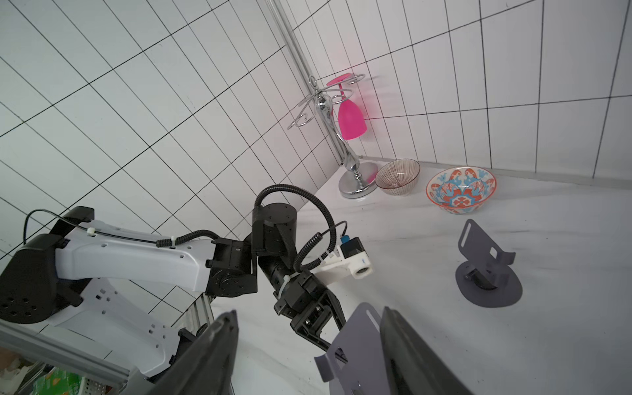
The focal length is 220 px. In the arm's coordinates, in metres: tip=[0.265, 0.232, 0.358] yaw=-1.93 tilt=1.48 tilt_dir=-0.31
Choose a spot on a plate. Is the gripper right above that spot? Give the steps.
Plate: pixel (359, 342)
Going straight down, the gripper lands: below the picture
Error right in the picture ≈ -0.007 m
Error up in the picture ≈ 0.041 m
Picture right, in the arm's axes = (cos(yaw), sin(yaw)) = (cos(-1.93), sin(-1.93)) = (-0.352, -0.936)
Picture up, in the arm's axes = (-sin(yaw), cos(yaw)) = (0.936, -0.352)
Move = error right × picture right + error up × picture up = -0.007 × (-0.352, -0.936) + 0.041 × (0.936, -0.352) = (0.041, -0.008) m
New position = tip + move = (0.265, 0.232) + (0.041, -0.008) = (0.306, 0.224) m
Distance to move = √(0.041² + (-0.008)²) = 0.042 m
Lined up (within 0.02 m)? 0.042 ≥ 0.02, so no
